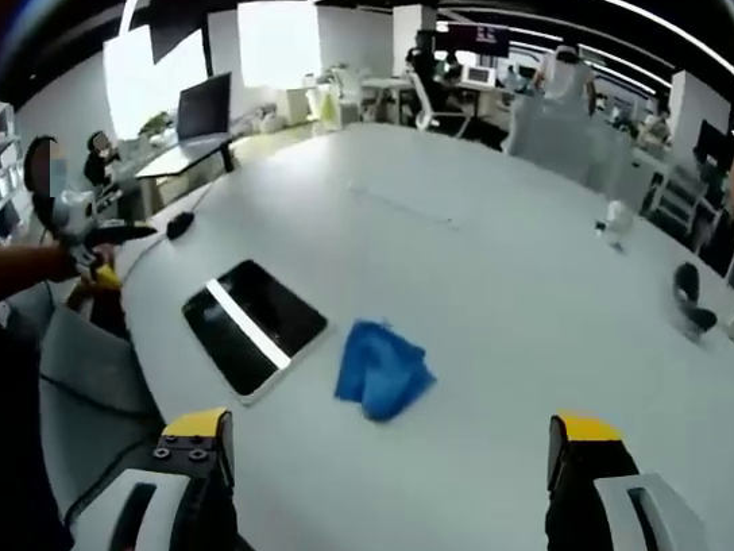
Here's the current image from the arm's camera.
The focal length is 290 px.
### Please compare the computer mouse at (180, 223) and the blue cleaning cloth and say which is nearer to the camera.
the blue cleaning cloth

### the blue cleaning cloth how wide
I need it in metres.
0.101 metres

